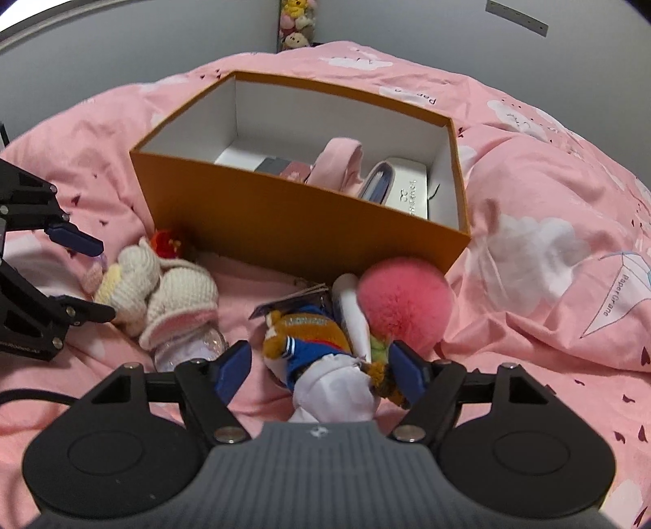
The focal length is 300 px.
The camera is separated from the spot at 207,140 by 352 millimeters.
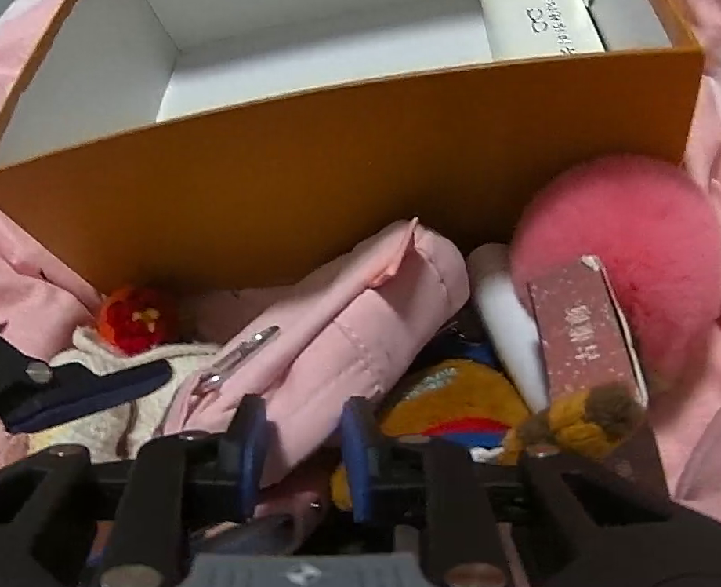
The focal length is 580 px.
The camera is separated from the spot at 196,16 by 379 millimeters.
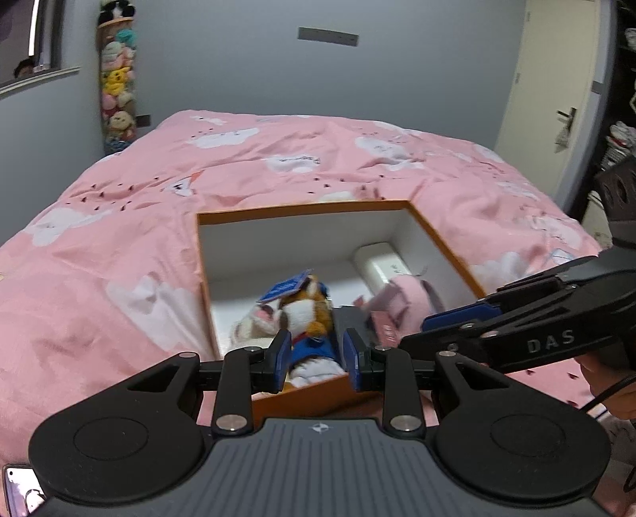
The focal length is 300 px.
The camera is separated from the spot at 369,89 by 1930 millimeters.
